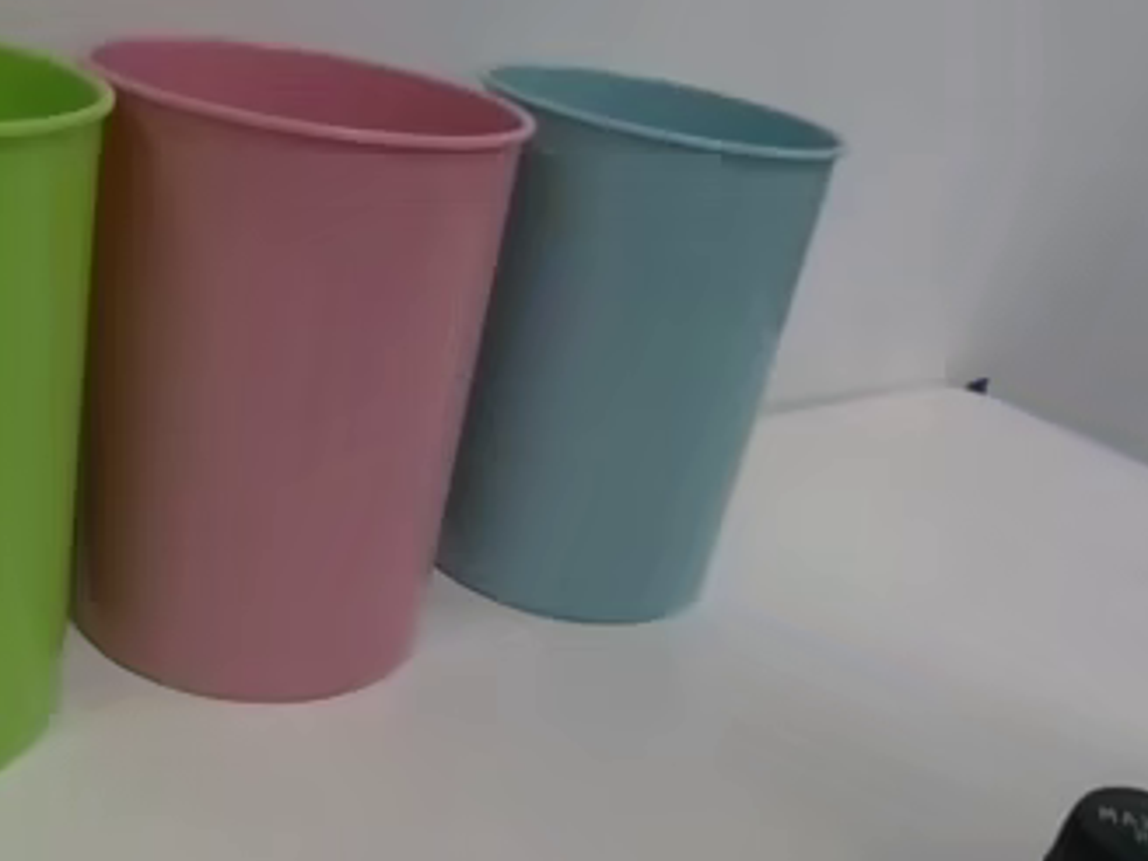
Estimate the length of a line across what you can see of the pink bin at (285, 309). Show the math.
Physical size ≈ 26.6 cm
Edge pixels: (231, 693), (318, 55)
Size in the image = √((318 − 231)² + (693 − 55)²) = 644 px
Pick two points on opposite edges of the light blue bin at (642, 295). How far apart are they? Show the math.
Physical size ≈ 26.7 cm
Edge pixels: (586, 618), (668, 85)
Size in the image = √((668 − 586)² + (618 − 85)²) = 539 px
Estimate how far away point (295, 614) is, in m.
0.532
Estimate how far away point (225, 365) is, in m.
0.476
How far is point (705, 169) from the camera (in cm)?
54.5
